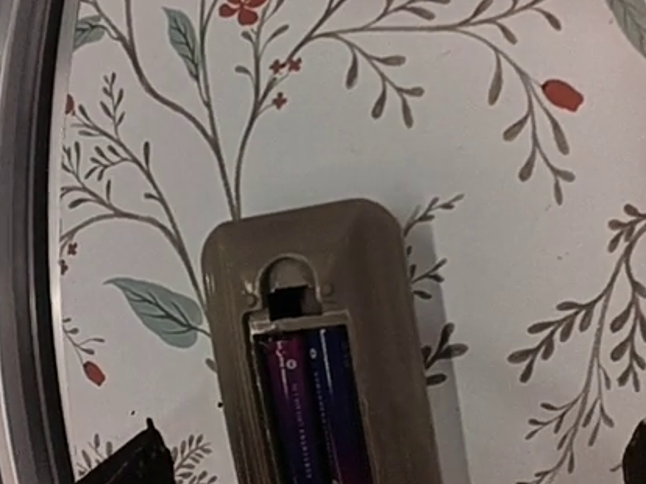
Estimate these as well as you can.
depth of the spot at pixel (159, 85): 15.3 cm
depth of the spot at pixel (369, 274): 11.4 cm
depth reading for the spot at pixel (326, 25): 14.1 cm
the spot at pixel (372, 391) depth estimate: 11.1 cm
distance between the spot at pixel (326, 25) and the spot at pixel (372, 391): 9.8 cm
